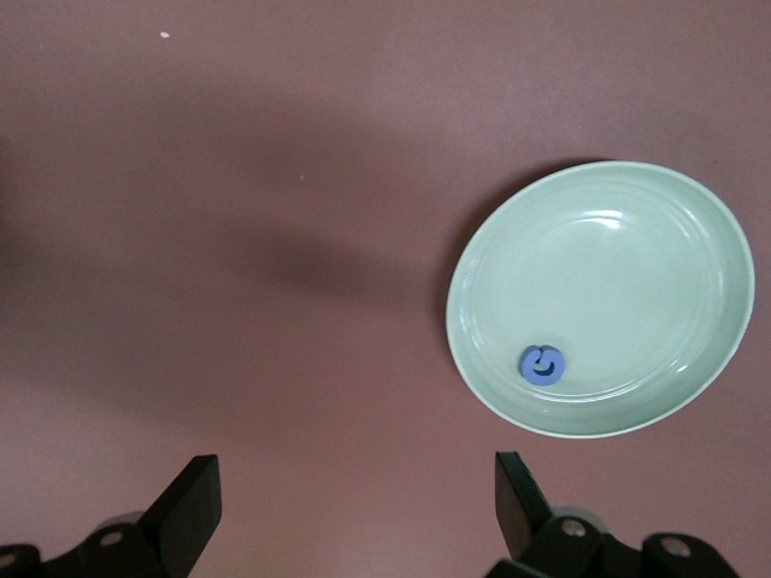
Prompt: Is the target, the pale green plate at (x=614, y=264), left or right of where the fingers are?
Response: right

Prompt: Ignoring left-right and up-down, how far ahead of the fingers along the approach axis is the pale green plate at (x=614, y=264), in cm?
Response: 16.0 cm

